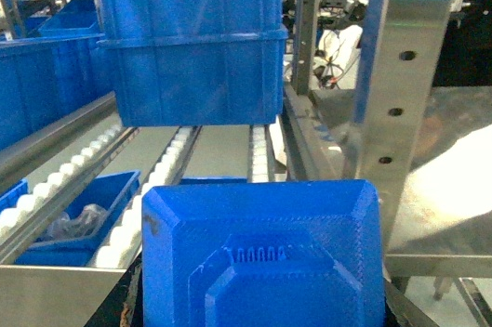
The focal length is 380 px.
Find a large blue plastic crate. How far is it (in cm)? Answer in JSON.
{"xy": [262, 280], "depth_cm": 6.3}
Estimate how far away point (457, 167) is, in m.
0.659
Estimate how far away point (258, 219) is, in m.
0.066
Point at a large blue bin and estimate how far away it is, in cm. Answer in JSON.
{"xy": [5, 103], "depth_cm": 64.2}
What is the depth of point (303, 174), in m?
0.518
